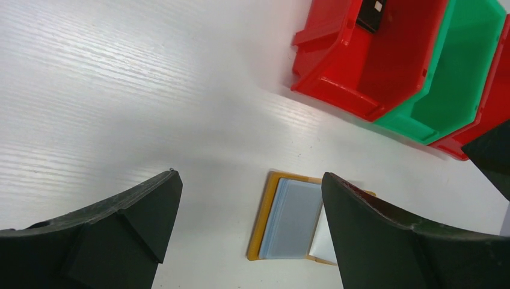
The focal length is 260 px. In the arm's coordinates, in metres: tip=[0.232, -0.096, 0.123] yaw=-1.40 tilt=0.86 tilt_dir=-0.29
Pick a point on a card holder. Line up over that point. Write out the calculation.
Card holder: at (288, 220)
Going straight down, the gripper lands at: (200, 149)
Gap right in the image ≈ 0.098 m
Gap up in the image ≈ -0.088 m
Image right, in the arm's axes = (cos(yaw), sin(yaw)) = (cos(-1.40), sin(-1.40)) = (0.170, -0.985)
Image up, in the arm's axes = (-sin(yaw), cos(yaw)) = (0.985, 0.170)
Move = gap right × image right + gap up × image up = 0.098 × (0.170, -0.985) + (-0.088) × (0.985, 0.170) = (-0.070, -0.111) m
Target = tip + move = (0.232, -0.096) + (-0.070, -0.111) = (0.162, -0.207) m
Length of the move = √((-0.070)² + (-0.111)²) = 0.131 m
Already lined up (within 0.02 m)? 0.131 ≥ 0.02, so no
